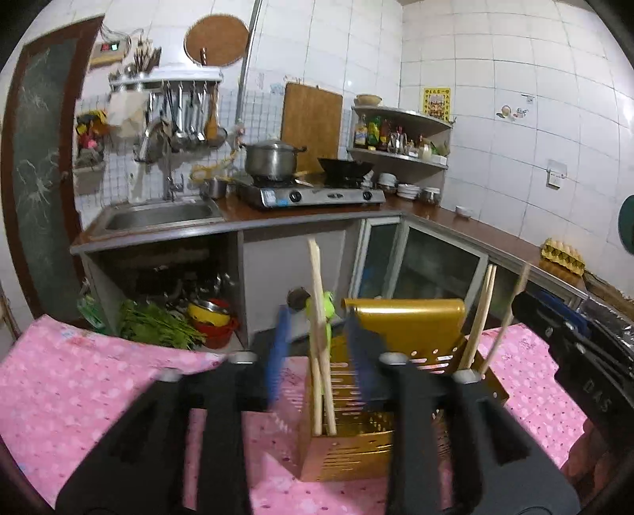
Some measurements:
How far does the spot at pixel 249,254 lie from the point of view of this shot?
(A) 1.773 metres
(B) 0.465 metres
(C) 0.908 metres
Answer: C
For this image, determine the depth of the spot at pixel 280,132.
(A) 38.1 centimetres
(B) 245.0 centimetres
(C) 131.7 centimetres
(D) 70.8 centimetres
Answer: C
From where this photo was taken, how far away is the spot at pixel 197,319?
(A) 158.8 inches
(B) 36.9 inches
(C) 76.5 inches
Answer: B
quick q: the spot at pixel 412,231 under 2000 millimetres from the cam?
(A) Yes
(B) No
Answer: A
